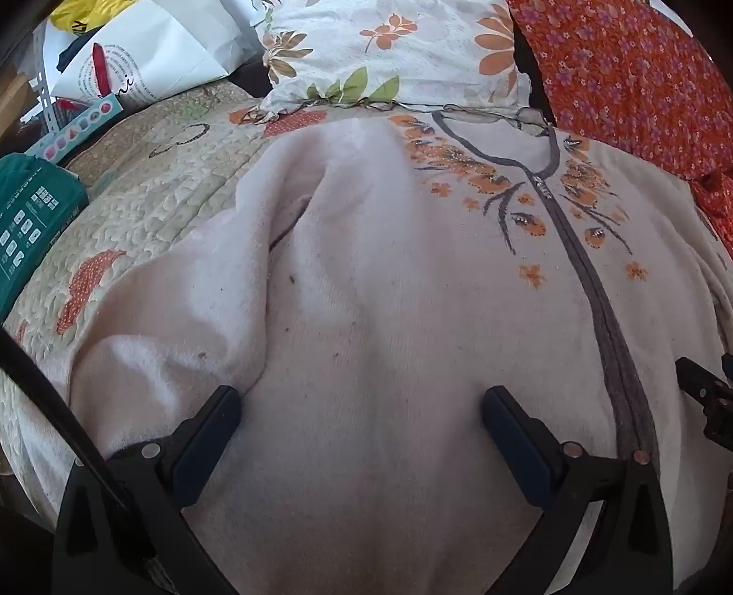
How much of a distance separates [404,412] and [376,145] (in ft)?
0.760

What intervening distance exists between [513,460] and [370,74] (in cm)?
43.1

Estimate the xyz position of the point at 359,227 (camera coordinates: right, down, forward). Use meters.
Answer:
(-0.004, -0.039, 0.158)

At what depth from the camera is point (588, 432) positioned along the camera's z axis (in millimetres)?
86

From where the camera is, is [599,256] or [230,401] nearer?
[230,401]

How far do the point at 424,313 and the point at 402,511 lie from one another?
0.273 feet

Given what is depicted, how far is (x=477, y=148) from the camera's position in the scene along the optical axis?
0.821ft

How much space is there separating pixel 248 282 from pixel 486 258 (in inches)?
5.03

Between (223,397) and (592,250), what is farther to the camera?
(592,250)

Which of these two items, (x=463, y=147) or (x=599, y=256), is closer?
(x=599, y=256)

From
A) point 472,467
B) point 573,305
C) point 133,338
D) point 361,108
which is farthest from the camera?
point 361,108

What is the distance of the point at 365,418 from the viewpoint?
10.2 centimetres

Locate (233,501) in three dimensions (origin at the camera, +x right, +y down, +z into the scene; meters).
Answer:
(-0.049, 0.075, 0.078)

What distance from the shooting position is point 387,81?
1.024 ft

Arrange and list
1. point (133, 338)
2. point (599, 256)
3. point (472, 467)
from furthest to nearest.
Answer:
point (599, 256) > point (133, 338) > point (472, 467)

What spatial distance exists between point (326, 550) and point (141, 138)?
24.03 inches

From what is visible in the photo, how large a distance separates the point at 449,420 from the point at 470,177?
19.4 cm

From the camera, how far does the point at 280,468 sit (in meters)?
0.088

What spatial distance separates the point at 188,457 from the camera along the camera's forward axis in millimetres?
59

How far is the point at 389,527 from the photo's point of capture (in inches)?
2.93

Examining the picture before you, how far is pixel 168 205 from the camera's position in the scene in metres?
0.211

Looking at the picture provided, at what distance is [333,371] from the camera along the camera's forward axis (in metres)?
0.115

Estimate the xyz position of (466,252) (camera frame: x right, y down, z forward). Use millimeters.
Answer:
(58, -26, 158)
